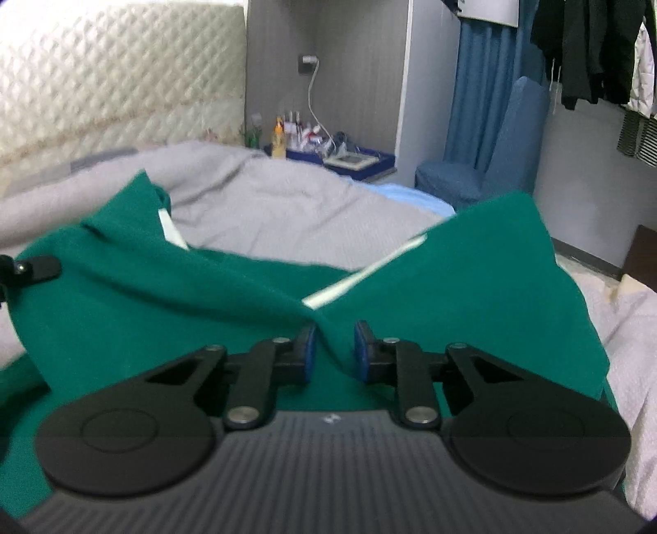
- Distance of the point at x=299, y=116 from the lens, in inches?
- 55.0 in.
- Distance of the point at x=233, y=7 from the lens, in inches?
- 32.4 in.
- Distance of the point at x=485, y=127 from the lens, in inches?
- 69.4 in.
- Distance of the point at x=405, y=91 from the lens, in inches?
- 46.3 in.
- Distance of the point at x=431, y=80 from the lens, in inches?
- 54.0 in.
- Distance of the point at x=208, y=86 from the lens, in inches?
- 35.7 in.
